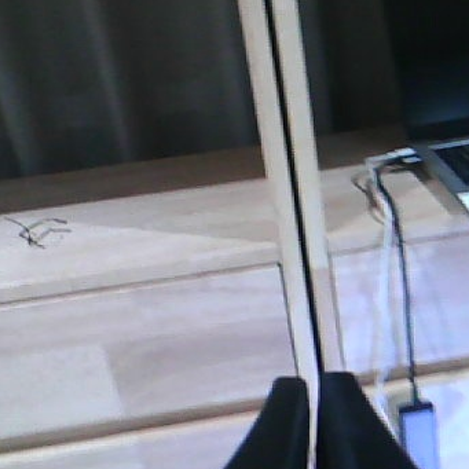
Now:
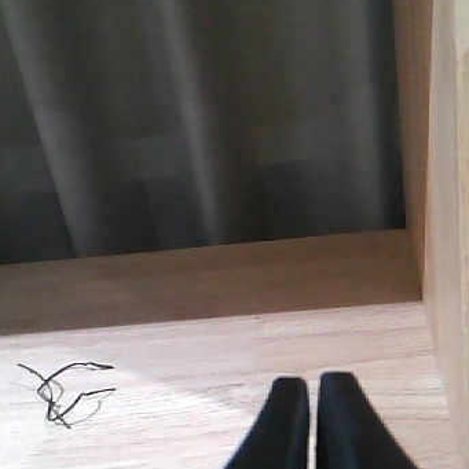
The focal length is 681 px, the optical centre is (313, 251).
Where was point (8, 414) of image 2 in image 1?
[1, 246]
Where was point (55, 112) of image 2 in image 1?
[5, 72]
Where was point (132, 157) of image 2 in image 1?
[64, 105]
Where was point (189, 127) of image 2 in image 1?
[106, 81]
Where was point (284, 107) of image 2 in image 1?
[175, 66]
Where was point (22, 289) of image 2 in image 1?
out of view
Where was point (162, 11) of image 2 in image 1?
out of view
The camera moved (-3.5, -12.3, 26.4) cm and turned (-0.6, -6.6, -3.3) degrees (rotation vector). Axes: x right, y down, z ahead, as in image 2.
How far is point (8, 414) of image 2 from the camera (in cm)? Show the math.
In image 1: (1, 246)
Lens distortion: small
Corrected for the turn = (1, 246) rotated by (0.6, 6.6, 3.3) degrees = (92, 224)
Shift in y = 224 - 414 = -190 px
Pixels from centre = 224 - 251 = -27 px
Depth = (focal length · move down - pixels from centre · move ahead) / shift = (681 · (-12.3) - (-27) · 26.4) / (-190) = (-8376.3 - (-712.8)) / (-190) = -7663.5 / (-190) = 40.3 cm
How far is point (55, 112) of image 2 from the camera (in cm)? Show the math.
In image 1: (5, 72)
Lens distortion: small
Corrected for the turn = (5, 72) rotated by (0.6, 6.6, 3.3) degrees = (105, 58)
Shift in y = 58 - 112 = -54 px
Pixels from centre = 58 - 251 = -193 px
Depth = (focal length · move down - pixels from centre · move ahead) / shift = (681 · (-12.3) - (-193) · 26.4) / (-54) = (-8376.3 - (-5095.2)) / (-54) = -3281.1 / (-54) = 60.8 cm
